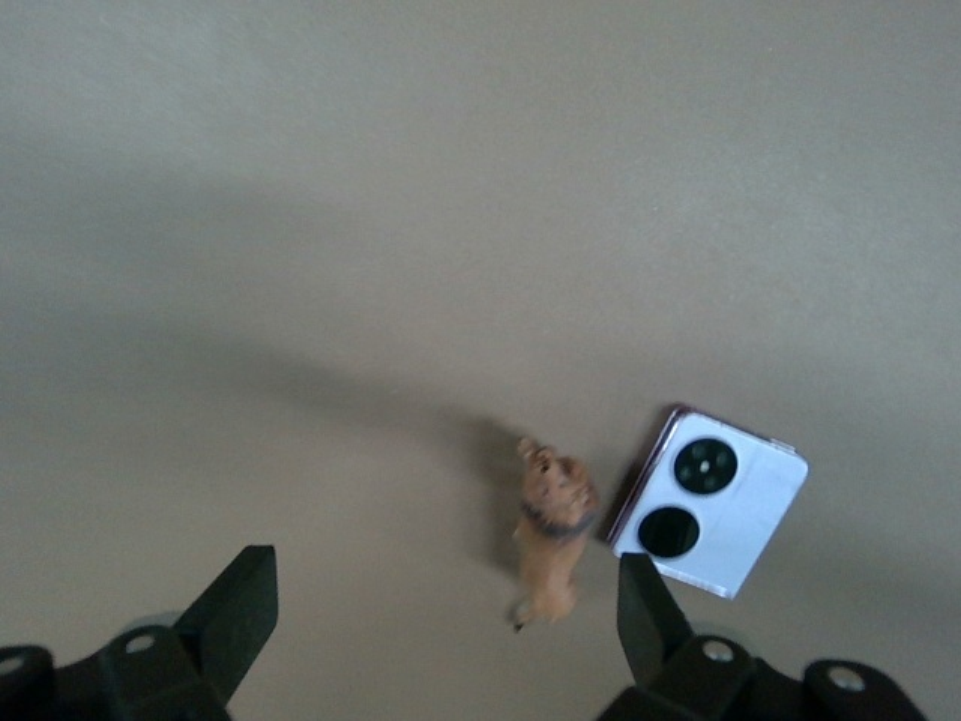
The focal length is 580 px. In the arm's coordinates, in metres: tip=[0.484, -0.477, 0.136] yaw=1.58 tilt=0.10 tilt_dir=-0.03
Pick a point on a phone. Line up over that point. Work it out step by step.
Phone: pixel (712, 494)
Going straight down, the gripper lands at: (466, 437)
Offset right in the picture ≈ 0.123 m
Offset up in the picture ≈ -0.028 m
Picture right, in the arm's axes = (cos(yaw), sin(yaw)) = (cos(1.58), sin(1.58)) = (-0.009, 1.000)
Picture up, in the arm's axes = (-sin(yaw), cos(yaw)) = (-1.000, -0.009)
Move = offset right × picture right + offset up × picture up = 0.123 × (-0.009, 1.000) + (-0.028) × (-1.000, -0.009) = (0.027, 0.123) m
Goal = tip + move = (0.484, -0.477) + (0.027, 0.123) = (0.511, -0.354) m
Length of the move = √(0.027² + 0.123²) = 0.126 m
Lined up before the move (within 0.02 m)? 0.126 ≥ 0.02, so no
